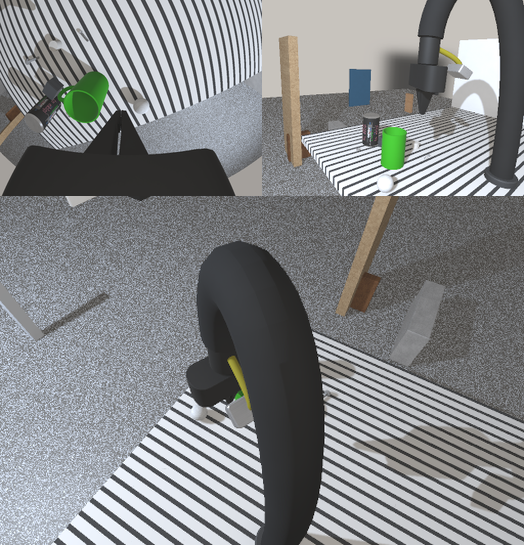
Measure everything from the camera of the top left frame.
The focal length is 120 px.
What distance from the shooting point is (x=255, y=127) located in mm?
1421

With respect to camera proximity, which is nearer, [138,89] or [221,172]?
[221,172]

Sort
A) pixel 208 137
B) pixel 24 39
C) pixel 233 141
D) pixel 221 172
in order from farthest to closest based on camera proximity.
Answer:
pixel 233 141
pixel 208 137
pixel 24 39
pixel 221 172

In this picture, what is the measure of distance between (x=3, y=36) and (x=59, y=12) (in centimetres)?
26.3

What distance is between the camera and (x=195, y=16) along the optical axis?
238mm

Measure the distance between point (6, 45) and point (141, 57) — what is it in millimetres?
469

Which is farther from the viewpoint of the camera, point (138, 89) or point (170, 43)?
point (138, 89)

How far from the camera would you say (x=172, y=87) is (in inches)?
13.20

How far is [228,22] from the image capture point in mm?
232

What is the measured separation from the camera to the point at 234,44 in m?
0.262

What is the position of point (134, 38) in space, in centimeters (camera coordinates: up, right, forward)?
(14.1, 0.9, 27.3)

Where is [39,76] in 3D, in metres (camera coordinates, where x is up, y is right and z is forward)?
(0.066, -0.286, 0.314)

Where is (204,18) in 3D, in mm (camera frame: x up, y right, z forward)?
(207, 191, 237)

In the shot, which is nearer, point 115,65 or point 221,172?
point 221,172

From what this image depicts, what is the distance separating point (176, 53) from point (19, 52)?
0.476m

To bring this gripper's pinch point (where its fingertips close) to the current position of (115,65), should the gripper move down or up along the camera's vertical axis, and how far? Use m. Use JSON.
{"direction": "up", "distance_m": 0.099}

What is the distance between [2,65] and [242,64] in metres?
0.866

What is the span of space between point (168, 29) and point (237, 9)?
0.832 ft

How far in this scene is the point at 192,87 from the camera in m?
0.335

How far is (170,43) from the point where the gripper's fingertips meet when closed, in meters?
0.234

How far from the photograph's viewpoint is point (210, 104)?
1.156 metres

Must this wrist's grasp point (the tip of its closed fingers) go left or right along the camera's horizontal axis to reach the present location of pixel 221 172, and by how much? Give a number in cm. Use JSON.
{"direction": "right", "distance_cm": 5.7}

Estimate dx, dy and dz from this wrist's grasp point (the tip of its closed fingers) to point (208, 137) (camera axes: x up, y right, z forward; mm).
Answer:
(-531, 1084, 1290)

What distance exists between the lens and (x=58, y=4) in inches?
8.54

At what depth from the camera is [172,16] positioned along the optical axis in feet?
0.799

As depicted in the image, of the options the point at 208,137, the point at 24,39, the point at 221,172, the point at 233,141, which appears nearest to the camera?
the point at 221,172

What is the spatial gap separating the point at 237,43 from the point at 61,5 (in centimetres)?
51.1
